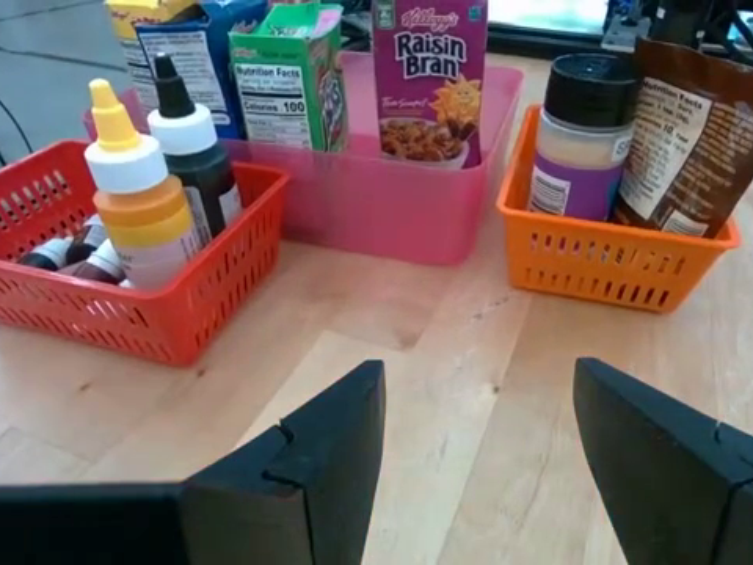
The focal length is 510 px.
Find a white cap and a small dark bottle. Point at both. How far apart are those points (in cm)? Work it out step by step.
White cap: pixel (127, 171), depth ≈ 20.1 cm
Small dark bottle: pixel (182, 127), depth ≈ 22.7 cm
Gap in the image plane ≈ 2.7 cm
Depth gap = 22.7 - 20.1 = 2.6 cm
Total distance = sqrt(gap in the image plane^2 + depth gap^2) = sqrt(2.7^2 + 2.6^2) = 3.7 cm
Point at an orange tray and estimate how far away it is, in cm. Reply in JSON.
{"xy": [601, 261], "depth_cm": 26.0}
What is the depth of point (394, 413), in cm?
22.3
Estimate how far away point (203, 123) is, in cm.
23.4
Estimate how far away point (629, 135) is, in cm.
25.3
